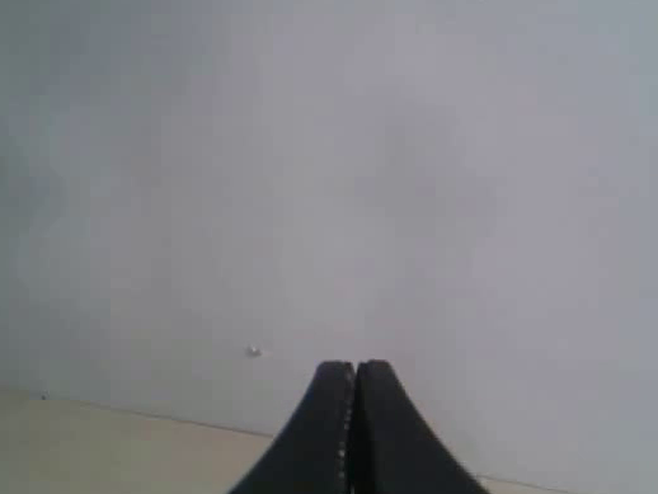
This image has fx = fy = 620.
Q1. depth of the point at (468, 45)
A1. 20.9 in

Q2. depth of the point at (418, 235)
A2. 25.0 in

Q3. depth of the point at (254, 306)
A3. 29.8 in

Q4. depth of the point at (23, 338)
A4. 36.2 in

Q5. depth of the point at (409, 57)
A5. 21.9 in

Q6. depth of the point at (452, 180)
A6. 23.3 in

